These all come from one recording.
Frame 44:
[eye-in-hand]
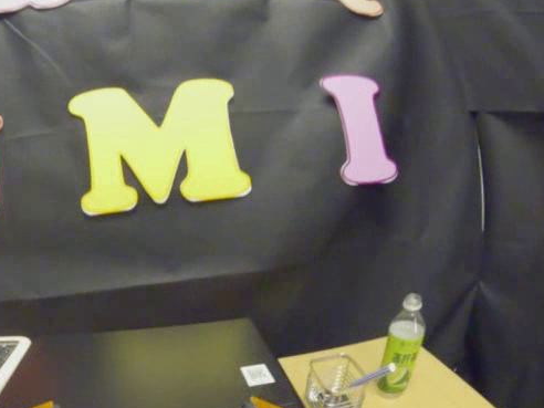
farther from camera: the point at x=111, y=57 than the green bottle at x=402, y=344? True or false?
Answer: True.
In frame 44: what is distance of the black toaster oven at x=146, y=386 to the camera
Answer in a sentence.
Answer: The black toaster oven at x=146, y=386 appears at a camera distance of 31.7 cm.
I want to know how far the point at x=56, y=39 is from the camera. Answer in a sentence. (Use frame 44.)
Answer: The point at x=56, y=39 lies at roughly 62.4 cm from the camera.
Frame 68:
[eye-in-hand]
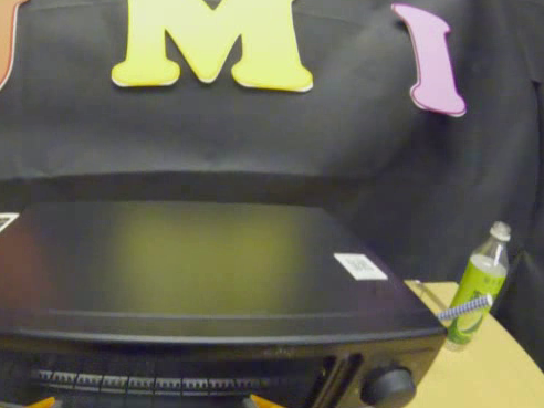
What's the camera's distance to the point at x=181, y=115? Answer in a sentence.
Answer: From where the picture was taken, the point at x=181, y=115 is about 58.3 cm away.
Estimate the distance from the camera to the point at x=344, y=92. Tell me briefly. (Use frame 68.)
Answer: The depth of the point at x=344, y=92 is 65.1 cm.
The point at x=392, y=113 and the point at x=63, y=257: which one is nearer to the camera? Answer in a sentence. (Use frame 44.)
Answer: The point at x=392, y=113 and the point at x=63, y=257 differ in depth, and the closer of them is the point at x=63, y=257.
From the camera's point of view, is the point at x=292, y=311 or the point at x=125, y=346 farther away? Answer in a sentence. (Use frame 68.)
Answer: Of the point at x=125, y=346 and the point at x=292, y=311, the one sitting further away is the point at x=292, y=311.
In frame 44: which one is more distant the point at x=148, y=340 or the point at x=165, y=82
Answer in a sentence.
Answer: Of the point at x=148, y=340 and the point at x=165, y=82, the more remote from the camera is the point at x=165, y=82.
